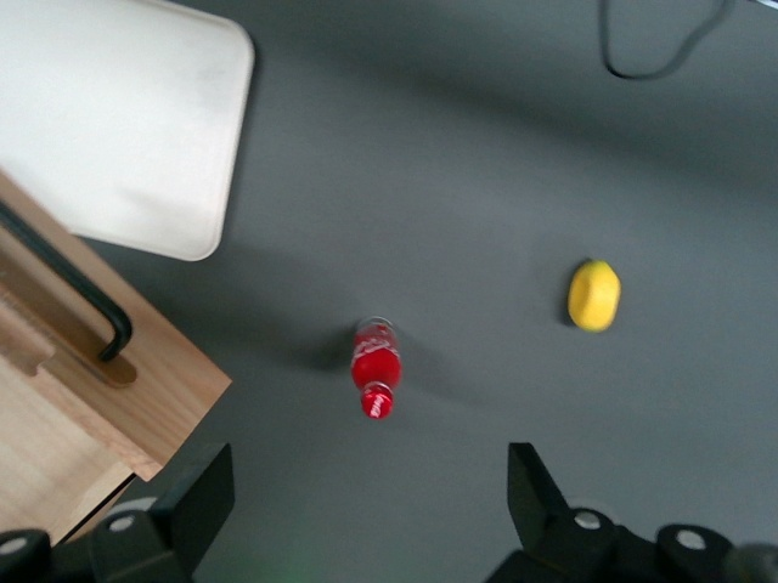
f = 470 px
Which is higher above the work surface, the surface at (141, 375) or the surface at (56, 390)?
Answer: the surface at (56, 390)
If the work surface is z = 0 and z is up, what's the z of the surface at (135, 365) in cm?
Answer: around 26.3 centimetres
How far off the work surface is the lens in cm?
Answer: around 56.8 centimetres
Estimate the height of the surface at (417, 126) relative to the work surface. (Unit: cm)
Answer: around 0.0 centimetres
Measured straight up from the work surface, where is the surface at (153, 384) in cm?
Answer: around 26.1 centimetres
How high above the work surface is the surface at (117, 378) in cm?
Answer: around 28.4 centimetres
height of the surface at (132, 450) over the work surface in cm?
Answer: around 31.1 centimetres
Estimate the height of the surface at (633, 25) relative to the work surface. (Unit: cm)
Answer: around 0.0 centimetres
